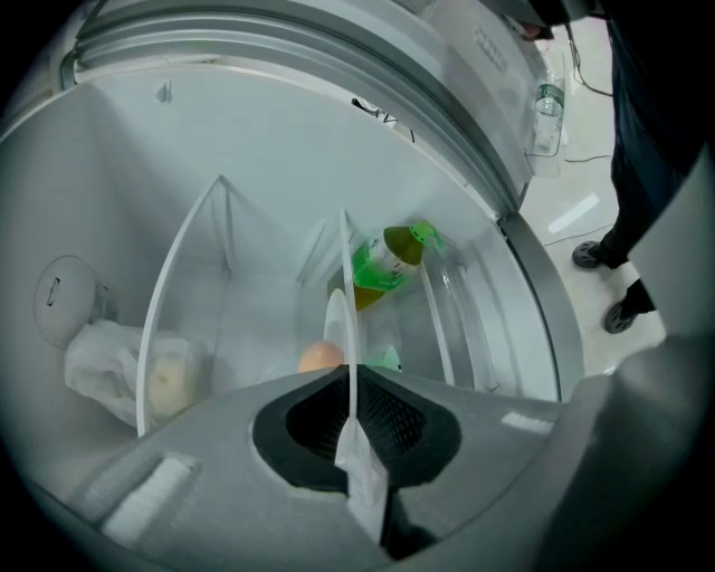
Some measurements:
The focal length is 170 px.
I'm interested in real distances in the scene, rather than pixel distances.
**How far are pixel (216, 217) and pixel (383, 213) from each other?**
30.1 cm

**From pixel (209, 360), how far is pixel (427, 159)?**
55.3 cm

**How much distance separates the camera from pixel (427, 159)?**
20.1 cm

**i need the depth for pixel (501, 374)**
25.8 cm

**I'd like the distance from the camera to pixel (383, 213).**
28.6 cm

